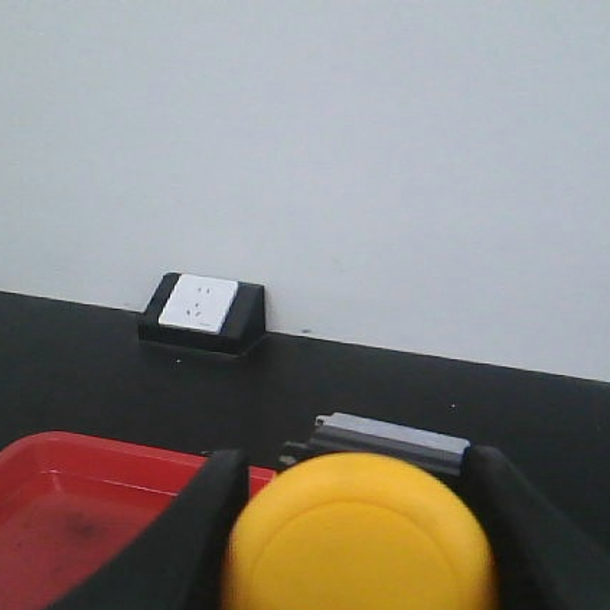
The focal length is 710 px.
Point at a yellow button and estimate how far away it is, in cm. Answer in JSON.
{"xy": [359, 586], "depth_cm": 9.4}
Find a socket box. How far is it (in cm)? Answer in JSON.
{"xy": [199, 303], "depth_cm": 94.7}
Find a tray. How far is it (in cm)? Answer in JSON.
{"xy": [25, 454], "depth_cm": 64.5}
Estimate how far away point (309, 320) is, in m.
0.98
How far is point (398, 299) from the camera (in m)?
0.93
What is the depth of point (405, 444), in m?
0.15
